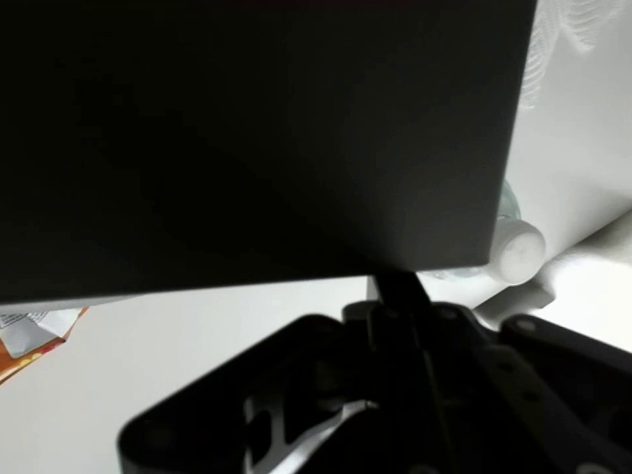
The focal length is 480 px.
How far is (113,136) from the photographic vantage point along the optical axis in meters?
0.10

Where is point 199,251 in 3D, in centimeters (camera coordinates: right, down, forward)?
(-2.8, 0.3, 11.4)

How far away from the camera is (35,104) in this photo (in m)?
0.09

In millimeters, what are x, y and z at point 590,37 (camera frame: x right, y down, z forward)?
(240, -176, 431)

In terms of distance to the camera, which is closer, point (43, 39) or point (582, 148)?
point (43, 39)

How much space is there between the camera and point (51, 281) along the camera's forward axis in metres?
0.11

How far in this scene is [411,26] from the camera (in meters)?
0.10

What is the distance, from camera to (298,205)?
0.12m

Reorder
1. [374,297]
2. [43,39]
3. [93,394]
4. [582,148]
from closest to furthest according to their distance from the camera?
[43,39] < [374,297] < [93,394] < [582,148]

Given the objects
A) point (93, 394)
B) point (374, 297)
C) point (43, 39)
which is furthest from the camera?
point (93, 394)

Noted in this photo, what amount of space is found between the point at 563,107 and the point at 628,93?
0.08 meters

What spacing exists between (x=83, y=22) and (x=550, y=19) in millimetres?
424

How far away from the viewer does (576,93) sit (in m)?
0.45

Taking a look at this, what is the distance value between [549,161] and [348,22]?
0.43 m

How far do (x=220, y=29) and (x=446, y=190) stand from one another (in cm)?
6.6

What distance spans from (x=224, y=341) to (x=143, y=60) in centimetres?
35.4

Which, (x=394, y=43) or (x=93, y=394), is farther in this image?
(x=93, y=394)

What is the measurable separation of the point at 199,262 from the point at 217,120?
0.112 ft

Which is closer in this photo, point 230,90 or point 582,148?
point 230,90

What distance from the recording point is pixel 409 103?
0.368 feet

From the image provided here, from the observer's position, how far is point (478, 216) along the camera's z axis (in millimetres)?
130

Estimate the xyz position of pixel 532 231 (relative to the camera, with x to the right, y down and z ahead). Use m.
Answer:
(0.086, -0.002, 0.193)

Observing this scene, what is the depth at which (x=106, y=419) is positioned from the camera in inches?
15.95
